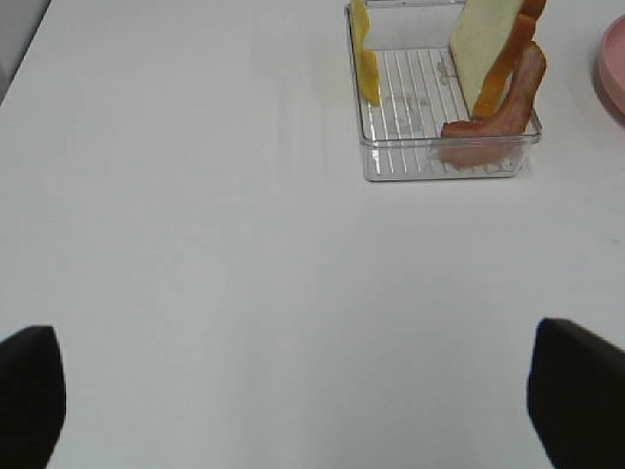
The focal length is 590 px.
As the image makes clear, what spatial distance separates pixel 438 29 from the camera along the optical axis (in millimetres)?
583

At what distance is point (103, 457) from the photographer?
1.135ft

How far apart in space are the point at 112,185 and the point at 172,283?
11.2 centimetres

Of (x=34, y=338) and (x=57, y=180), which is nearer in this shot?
(x=34, y=338)

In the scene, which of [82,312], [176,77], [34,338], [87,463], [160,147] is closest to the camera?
[34,338]

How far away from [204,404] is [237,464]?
0.135ft

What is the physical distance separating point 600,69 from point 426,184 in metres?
0.21

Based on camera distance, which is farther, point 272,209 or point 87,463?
point 272,209

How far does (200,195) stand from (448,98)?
243 mm

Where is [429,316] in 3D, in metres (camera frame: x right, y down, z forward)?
(0.078, 0.055, 0.401)

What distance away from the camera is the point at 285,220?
1.483ft

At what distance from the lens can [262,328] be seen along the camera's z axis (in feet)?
1.30

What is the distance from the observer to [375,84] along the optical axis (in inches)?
20.39

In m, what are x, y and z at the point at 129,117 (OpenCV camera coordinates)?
(-0.164, -0.105, 0.525)

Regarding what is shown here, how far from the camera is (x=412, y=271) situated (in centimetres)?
42.3

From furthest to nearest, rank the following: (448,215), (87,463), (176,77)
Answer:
(176,77) → (448,215) → (87,463)

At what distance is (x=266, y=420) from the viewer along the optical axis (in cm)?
35.9

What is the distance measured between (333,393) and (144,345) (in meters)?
0.13

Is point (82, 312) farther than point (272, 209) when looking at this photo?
No

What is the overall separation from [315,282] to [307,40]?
0.29 meters

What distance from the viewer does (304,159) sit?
49.2 centimetres

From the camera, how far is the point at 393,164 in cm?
47.1

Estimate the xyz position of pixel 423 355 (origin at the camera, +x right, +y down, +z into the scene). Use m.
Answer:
(0.070, 0.076, 0.384)
